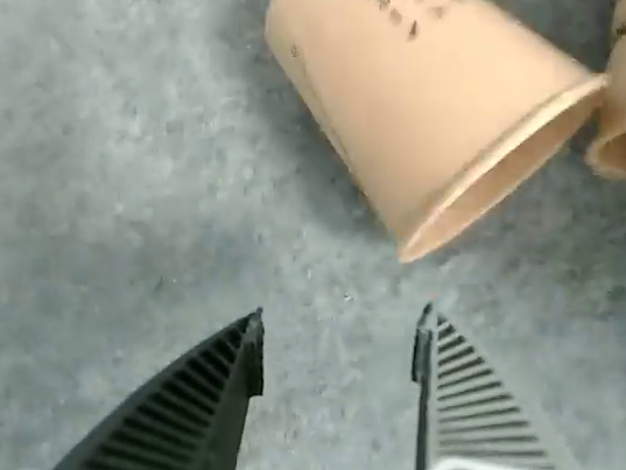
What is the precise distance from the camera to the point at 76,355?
0.218 metres

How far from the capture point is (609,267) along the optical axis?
0.179m

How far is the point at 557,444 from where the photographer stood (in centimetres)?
8.4

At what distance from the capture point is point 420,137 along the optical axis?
13.4 cm

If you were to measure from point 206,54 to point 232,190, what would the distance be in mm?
54

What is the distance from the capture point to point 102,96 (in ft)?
0.703

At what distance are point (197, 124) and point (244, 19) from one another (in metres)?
0.043

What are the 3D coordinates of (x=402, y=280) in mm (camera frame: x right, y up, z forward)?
(32, -16, 191)

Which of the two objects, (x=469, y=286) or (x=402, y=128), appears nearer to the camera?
(x=402, y=128)

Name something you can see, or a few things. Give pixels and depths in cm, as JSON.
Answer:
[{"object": "paper cup", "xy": [420, 96], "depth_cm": 13.4}]

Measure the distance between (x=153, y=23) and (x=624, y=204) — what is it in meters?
0.184

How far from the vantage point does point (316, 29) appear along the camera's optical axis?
0.512 ft

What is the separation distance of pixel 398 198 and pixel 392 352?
0.074 metres

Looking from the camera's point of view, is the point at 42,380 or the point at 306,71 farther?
the point at 42,380

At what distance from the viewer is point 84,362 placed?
217 mm

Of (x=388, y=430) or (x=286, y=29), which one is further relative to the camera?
(x=388, y=430)

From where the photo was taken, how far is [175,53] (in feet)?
0.681

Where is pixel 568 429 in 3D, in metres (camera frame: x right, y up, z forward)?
(0.087, -0.066, 0.183)
